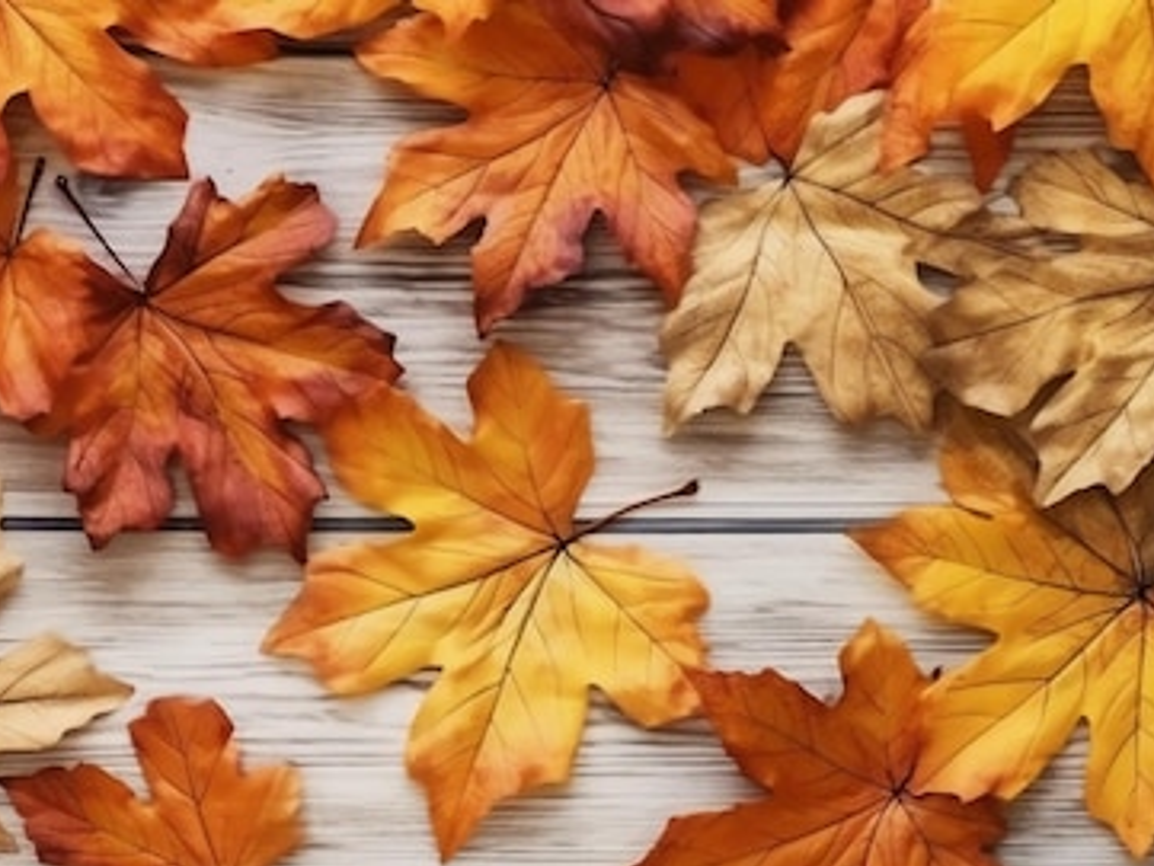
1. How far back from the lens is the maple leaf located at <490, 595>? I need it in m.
Somewhere near 0.722 metres.
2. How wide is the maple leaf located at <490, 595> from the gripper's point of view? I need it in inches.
Just about 4.1 inches.
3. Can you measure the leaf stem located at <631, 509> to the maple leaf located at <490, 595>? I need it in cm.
Best guess: 4.1 centimetres.
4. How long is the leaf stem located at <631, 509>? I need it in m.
I'd guess 0.032 metres.
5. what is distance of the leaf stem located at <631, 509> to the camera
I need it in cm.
I'd estimate 73.0 centimetres.
